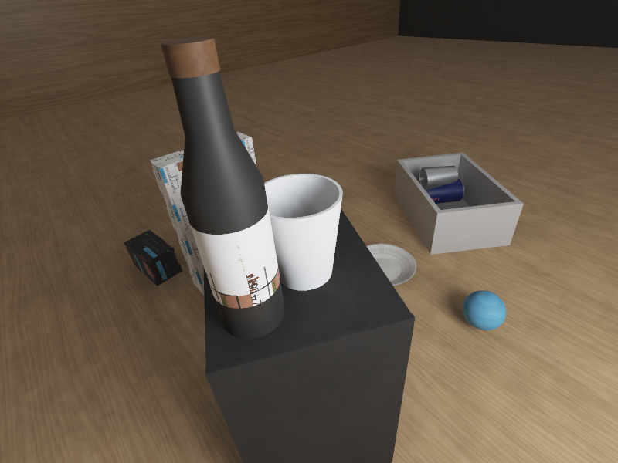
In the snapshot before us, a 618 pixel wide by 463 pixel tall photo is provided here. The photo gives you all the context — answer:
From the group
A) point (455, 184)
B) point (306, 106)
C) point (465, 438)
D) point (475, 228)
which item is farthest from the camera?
point (306, 106)

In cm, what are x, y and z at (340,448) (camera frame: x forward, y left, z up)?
(42.3, -3.8, -26.5)

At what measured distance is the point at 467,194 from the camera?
3.312ft

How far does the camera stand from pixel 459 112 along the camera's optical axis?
1.691m

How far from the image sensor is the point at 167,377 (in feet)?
2.056

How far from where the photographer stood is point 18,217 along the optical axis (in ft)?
3.775

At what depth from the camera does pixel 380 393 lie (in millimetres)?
373

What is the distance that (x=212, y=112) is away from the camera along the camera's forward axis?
210 mm

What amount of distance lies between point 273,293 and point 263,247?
0.051 m

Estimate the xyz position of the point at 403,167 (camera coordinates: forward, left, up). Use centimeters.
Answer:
(97.7, -26.6, 17.9)

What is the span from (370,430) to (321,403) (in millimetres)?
109

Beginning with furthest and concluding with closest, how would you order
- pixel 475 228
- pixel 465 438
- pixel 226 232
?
pixel 475 228 → pixel 465 438 → pixel 226 232

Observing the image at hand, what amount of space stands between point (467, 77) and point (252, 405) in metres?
2.469

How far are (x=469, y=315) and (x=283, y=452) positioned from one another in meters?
0.420

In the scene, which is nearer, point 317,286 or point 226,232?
point 226,232

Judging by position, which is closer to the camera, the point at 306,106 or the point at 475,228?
the point at 475,228

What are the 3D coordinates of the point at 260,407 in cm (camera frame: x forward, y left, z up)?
(32.9, 4.6, -16.8)

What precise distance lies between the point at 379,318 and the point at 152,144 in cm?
161.0

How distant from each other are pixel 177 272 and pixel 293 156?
727 mm

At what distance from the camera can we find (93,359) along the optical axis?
0.669m

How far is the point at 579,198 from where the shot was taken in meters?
1.002

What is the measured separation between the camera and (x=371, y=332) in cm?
30.9
